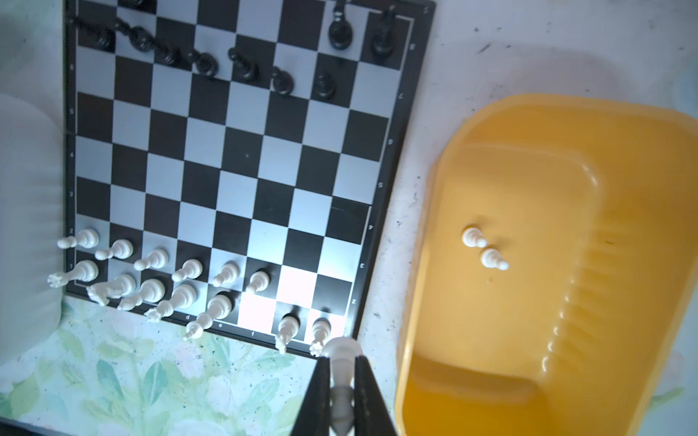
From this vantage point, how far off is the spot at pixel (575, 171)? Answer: 197 mm
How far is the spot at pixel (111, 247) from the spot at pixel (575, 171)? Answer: 392 mm
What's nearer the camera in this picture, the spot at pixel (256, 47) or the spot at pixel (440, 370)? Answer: the spot at pixel (256, 47)
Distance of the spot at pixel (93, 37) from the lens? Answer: 189 mm
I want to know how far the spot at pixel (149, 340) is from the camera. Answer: 256 mm
